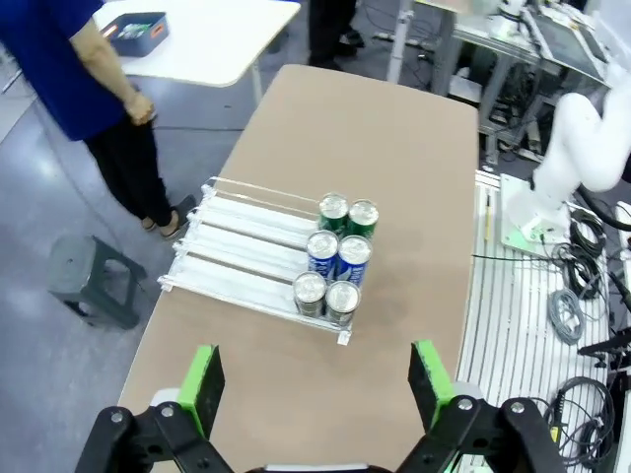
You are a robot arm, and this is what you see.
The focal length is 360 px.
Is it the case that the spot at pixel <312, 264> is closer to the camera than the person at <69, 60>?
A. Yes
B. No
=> A
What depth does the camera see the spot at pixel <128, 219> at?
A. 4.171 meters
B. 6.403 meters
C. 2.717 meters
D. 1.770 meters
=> D
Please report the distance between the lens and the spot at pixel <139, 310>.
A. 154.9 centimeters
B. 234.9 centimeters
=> A
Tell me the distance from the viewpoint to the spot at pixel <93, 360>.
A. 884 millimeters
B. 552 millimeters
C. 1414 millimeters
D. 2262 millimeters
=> C
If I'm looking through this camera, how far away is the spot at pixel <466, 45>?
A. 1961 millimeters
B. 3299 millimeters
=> A
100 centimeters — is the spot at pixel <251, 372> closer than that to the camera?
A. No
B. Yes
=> B
